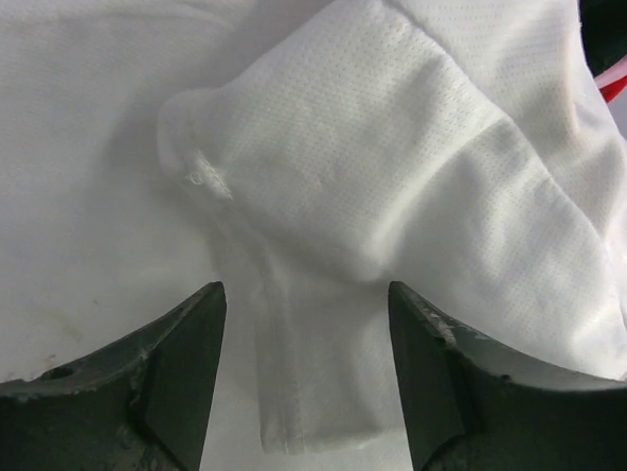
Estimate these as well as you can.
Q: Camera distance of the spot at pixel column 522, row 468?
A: Approx. 6.0 centimetres
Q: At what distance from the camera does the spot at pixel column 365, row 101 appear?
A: Approx. 12.7 centimetres
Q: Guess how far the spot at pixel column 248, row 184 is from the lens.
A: Approx. 13.9 centimetres
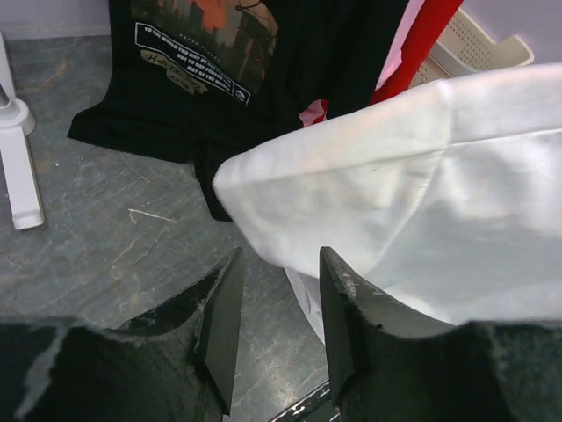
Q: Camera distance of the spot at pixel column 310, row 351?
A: Approx. 46.8 centimetres
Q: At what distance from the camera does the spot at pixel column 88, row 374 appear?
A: Approx. 3.7 centimetres
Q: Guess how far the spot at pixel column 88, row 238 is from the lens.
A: Approx. 45.2 centimetres
